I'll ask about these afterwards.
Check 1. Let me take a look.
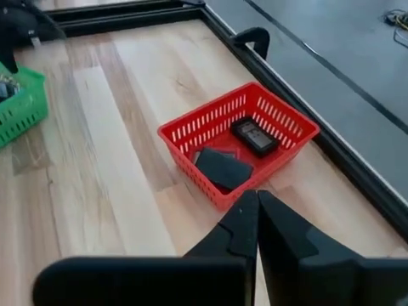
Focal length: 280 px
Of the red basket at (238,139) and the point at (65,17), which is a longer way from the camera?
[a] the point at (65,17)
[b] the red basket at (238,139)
[a]
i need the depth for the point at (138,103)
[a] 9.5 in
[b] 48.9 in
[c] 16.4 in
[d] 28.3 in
[c]
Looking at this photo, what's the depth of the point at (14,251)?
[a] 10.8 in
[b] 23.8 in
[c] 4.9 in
[a]
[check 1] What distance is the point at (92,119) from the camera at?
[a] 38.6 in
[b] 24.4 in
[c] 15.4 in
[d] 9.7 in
[c]
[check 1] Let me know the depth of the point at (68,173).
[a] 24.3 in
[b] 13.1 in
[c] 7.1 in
[b]
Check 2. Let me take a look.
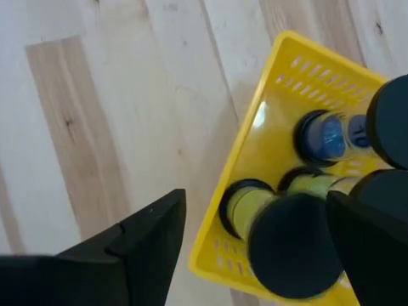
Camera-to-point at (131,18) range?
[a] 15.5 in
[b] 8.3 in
[b]
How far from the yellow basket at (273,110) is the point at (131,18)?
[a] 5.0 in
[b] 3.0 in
[a]
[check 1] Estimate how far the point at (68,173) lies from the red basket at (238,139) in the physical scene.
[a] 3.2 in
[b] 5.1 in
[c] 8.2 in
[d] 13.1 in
[c]
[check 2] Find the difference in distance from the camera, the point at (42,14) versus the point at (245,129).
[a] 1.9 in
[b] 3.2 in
[a]
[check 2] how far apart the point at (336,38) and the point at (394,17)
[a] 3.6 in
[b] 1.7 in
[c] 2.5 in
[c]
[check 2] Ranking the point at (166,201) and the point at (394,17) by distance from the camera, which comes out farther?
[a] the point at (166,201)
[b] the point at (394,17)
[b]
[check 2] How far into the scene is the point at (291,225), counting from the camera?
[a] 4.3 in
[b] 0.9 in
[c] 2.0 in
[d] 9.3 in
[a]
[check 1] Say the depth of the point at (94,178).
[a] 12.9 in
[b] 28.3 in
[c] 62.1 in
[a]
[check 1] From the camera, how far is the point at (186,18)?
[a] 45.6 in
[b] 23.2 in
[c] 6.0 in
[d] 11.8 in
[b]
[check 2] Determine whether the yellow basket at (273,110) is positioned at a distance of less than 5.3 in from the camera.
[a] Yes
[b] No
[b]
